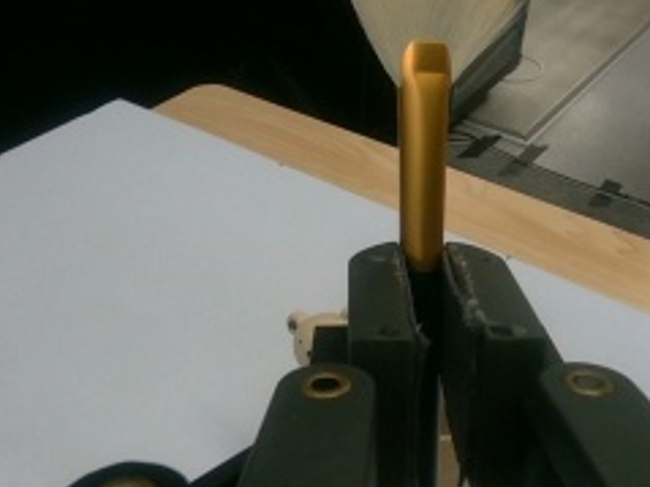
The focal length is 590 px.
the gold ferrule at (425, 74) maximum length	3.6 centimeters.
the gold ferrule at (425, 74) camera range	8.7 centimeters.
